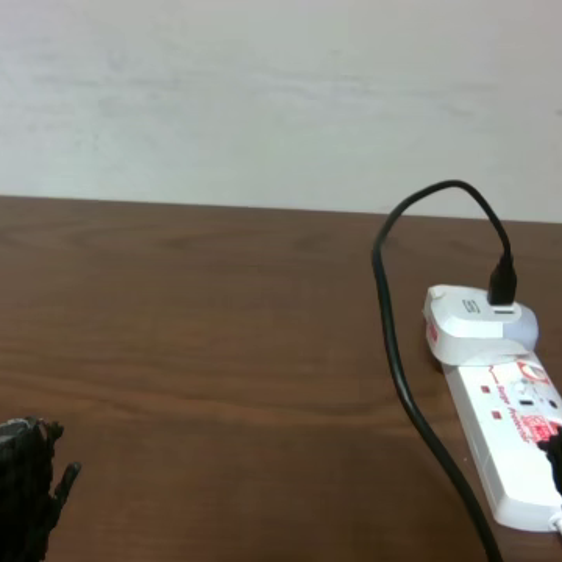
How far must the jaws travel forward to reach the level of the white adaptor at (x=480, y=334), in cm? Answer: 21.5
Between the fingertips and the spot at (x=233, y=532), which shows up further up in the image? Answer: the fingertips
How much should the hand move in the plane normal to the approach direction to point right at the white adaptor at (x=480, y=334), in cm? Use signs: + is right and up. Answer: [12.1, -10.0]
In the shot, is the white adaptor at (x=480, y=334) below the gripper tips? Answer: no
